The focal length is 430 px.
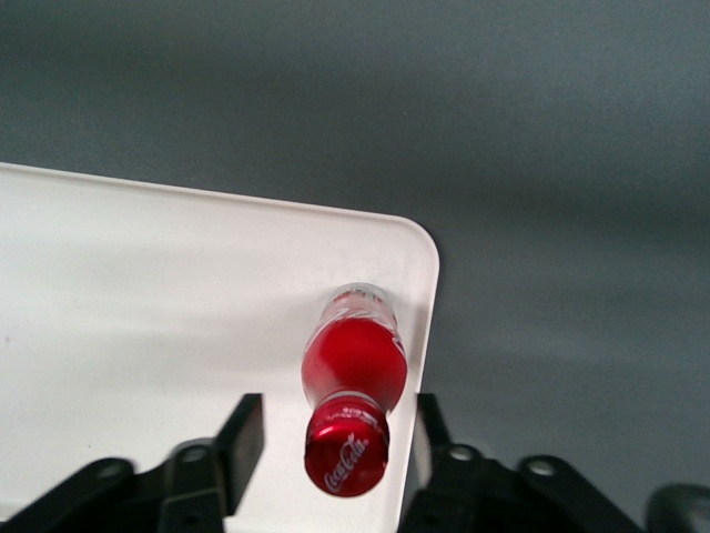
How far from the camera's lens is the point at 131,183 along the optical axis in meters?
0.298

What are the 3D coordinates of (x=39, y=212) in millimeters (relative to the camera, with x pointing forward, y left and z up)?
(299, 227, 39)

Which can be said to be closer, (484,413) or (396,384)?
(396,384)

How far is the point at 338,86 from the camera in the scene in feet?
0.963

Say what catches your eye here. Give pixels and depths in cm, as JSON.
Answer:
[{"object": "cream-white tray", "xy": [168, 289], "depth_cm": 30.7}, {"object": "coke bottle", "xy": [353, 366], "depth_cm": 17.5}]

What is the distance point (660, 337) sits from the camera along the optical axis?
319 mm

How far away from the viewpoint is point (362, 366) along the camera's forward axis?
0.577 feet

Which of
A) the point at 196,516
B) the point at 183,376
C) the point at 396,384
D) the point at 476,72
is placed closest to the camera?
the point at 196,516

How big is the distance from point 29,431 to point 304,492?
212 mm

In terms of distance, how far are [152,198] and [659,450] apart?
0.426 m

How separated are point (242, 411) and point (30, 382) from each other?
278 millimetres

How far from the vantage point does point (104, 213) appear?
300 mm

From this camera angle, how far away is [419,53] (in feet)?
0.958

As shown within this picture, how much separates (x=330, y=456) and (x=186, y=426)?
0.754 ft

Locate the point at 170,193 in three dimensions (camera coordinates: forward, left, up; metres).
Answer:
(0.299, 0.133, 0.052)

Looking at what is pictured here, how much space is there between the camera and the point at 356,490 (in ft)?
0.447

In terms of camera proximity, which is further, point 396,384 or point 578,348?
point 578,348

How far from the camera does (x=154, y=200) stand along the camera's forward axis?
11.80 inches
